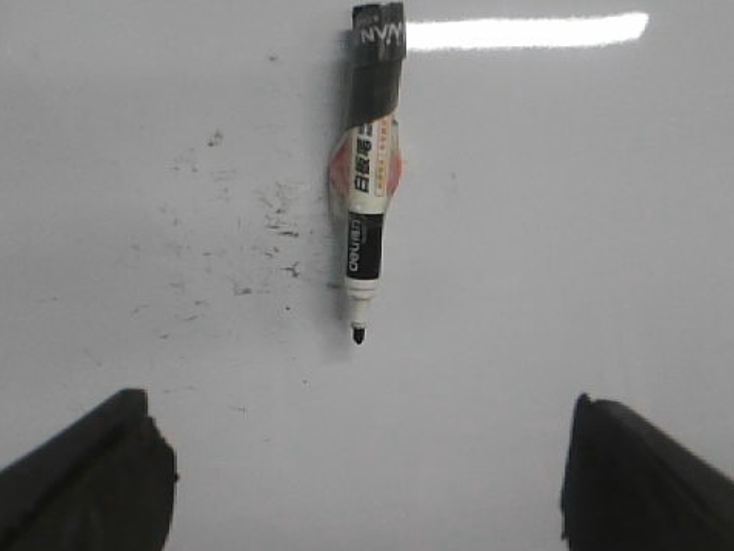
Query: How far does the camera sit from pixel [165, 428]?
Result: Roughly 350 mm.
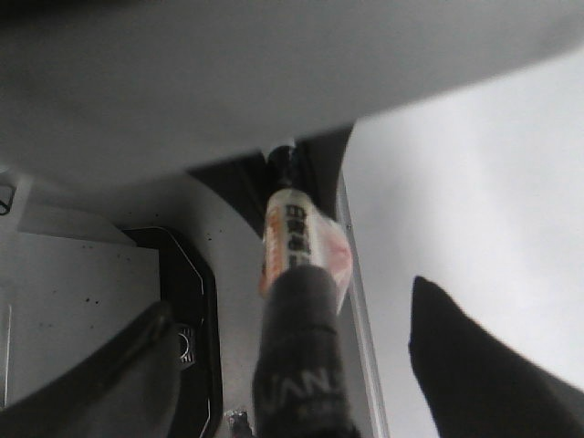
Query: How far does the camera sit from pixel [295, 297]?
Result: Roughly 108 mm.
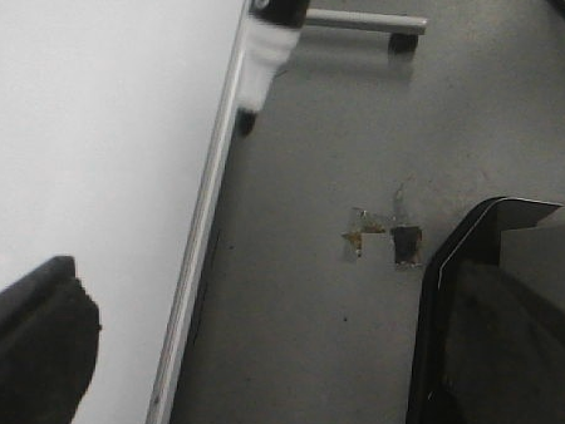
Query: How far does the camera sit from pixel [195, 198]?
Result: Roughly 424 mm.
